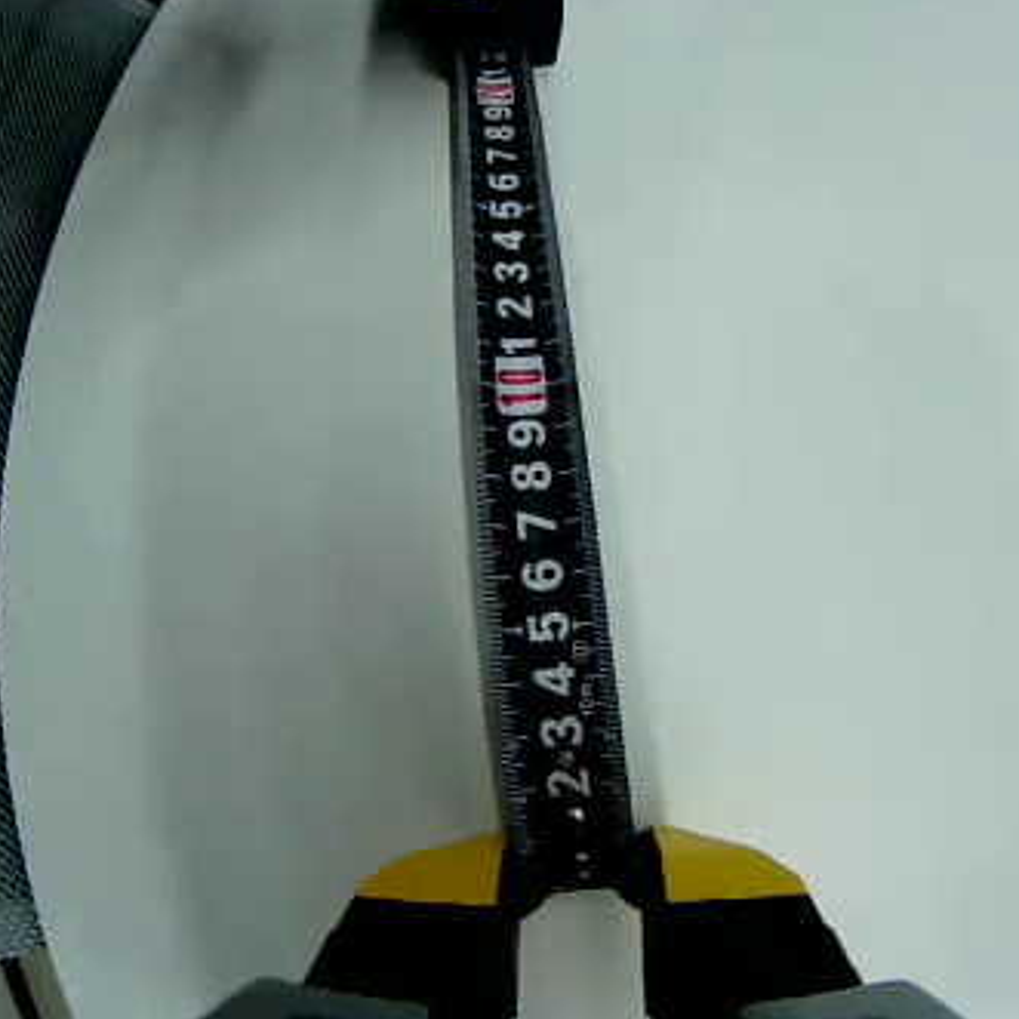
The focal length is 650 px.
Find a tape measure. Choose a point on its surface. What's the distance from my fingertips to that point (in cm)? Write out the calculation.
Where the fingertips would meet: pixel (607, 825), depth ~ 12.5 cm
Tape measure: pixel (546, 620), depth ~ 11.9 cm
Ahead = object depth - fingertip depth = 11.9 - 12.5 = -0.6 cm
Right of the fingertips ~ -1.2 cm
Down from the fingertips ~ -4.5 cm
Straight-line distance = sqrt(ahead**2 + right**2 + down**2) = sqrt((-0.6)**2 + (-1.2)**2 + (-4.5)**2) = 4.7 cm
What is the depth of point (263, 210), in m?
0.16
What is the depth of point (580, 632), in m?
0.12
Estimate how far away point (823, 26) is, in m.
0.17
